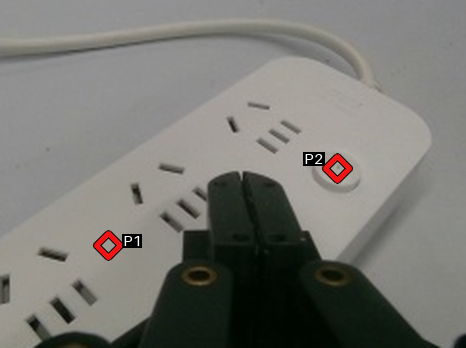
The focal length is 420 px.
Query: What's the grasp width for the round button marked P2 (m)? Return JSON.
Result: {"result_m": 0.014}
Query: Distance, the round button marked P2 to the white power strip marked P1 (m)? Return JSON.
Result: {"result_m": 0.071}
